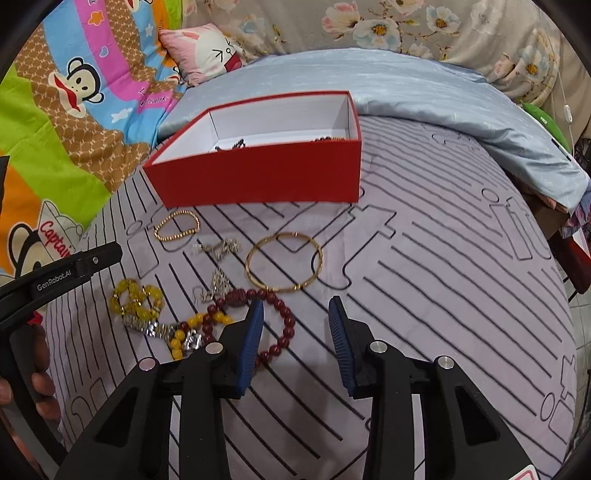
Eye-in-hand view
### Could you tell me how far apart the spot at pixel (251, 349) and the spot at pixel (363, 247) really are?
12.7 cm

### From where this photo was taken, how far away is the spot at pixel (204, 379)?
6.0 cm

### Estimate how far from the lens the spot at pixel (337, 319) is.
10.3 cm

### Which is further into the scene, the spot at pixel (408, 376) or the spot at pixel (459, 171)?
The spot at pixel (459, 171)

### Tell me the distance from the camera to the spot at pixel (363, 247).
18.1 cm

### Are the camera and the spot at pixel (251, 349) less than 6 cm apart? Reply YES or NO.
NO

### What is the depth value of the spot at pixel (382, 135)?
29.2 cm

